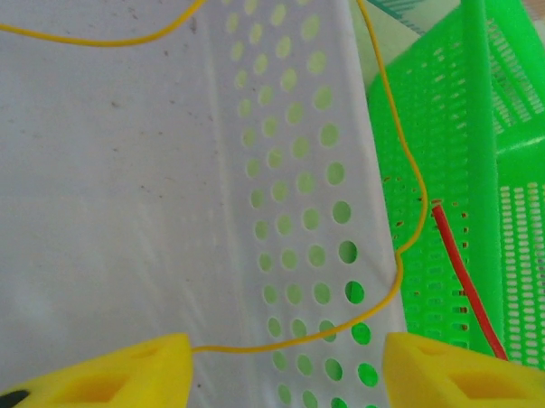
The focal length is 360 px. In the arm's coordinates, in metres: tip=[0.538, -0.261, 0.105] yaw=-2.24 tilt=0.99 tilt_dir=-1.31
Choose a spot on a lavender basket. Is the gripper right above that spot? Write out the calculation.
Lavender basket: pixel (289, 180)
Where the gripper would land: (165, 341)
Offset right in the image ~ 0.028 m
Offset up in the image ~ 0.064 m
Image right, in the arm's axes = (cos(yaw), sin(yaw)) = (cos(-2.24), sin(-2.24)) = (-0.620, -0.784)
Image up, in the arm's axes = (-sin(yaw), cos(yaw)) = (0.784, -0.620)
Move = offset right * image right + offset up * image up = 0.028 * (-0.620, -0.784) + 0.064 * (0.784, -0.620) = (0.033, -0.062) m
New position = tip + move = (0.538, -0.261) + (0.033, -0.062) = (0.571, -0.323) m
Distance to move = sqrt(0.033**2 + (-0.062)**2) = 0.070 m
Lined up (within 0.02 m)? 0.070 >= 0.02, so no
